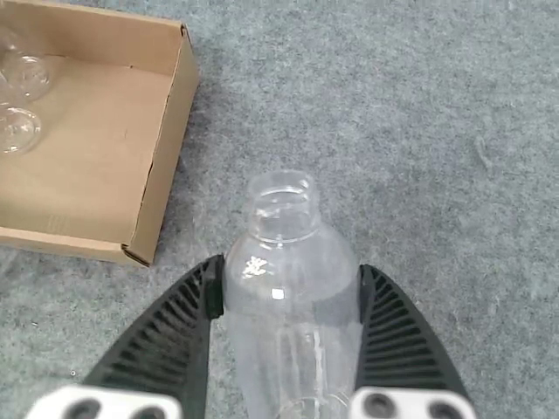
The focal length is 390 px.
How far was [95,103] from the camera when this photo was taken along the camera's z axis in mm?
302

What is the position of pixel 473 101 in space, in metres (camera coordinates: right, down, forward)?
(0.152, -0.089, 0.324)

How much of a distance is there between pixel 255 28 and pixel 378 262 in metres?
0.222

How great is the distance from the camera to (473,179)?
0.983ft

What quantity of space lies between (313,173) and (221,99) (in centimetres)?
9.5

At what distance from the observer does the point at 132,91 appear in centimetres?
30.7

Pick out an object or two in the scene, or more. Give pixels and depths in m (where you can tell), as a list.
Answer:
- uncapped bottle [280,210]
- cardboard box [166,140]: 0.256 m

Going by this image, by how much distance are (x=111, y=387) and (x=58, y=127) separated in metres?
0.271

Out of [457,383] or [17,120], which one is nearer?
[457,383]

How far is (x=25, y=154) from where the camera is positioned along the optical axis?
0.285m

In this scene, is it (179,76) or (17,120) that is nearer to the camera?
(179,76)

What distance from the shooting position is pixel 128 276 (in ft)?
0.859

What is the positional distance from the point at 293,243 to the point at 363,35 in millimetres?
269

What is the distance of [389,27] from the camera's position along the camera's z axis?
345 millimetres

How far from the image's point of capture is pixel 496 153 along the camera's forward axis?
1.013 ft

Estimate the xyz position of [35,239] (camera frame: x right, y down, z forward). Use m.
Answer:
(-0.137, 0.016, 0.214)

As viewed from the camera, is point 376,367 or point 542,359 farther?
point 542,359

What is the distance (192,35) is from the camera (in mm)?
332
